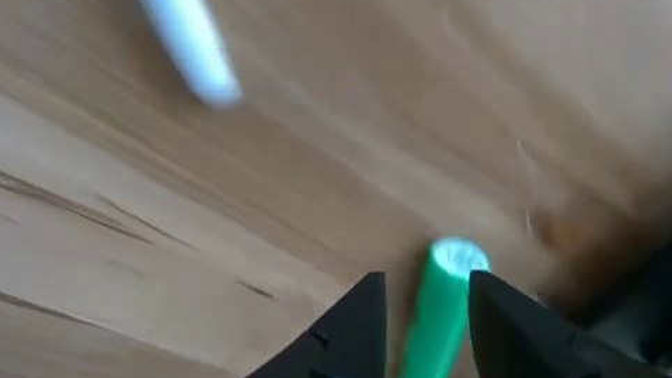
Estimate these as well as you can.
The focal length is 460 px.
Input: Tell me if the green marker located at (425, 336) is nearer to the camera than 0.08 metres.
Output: no
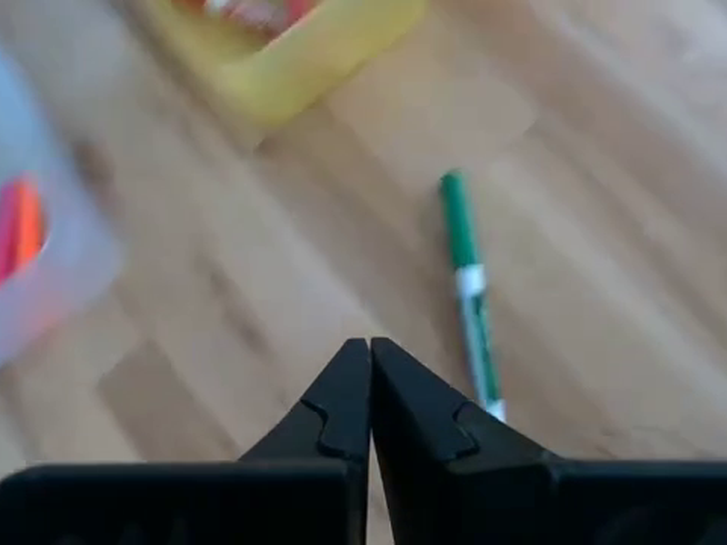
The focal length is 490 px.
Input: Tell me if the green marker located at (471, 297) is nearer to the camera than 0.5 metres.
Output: yes
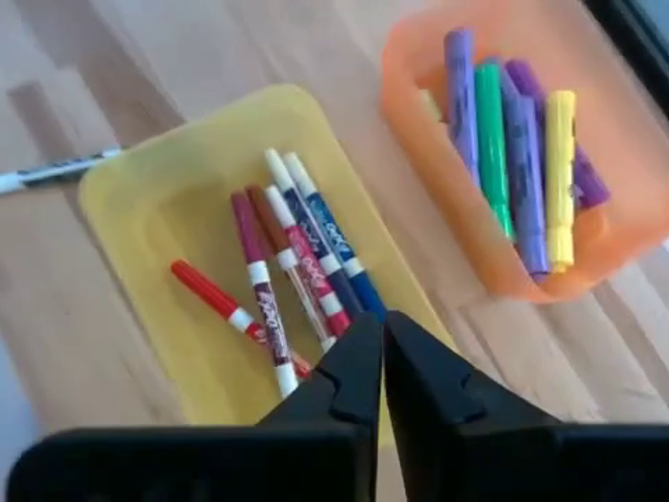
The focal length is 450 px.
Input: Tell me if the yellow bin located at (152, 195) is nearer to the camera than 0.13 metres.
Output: no
